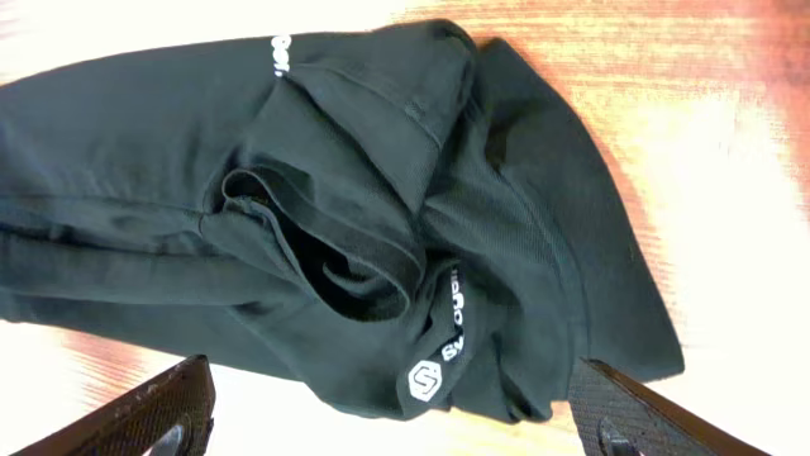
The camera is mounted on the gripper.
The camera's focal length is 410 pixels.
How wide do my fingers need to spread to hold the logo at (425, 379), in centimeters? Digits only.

1.6

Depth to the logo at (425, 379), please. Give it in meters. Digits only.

0.190

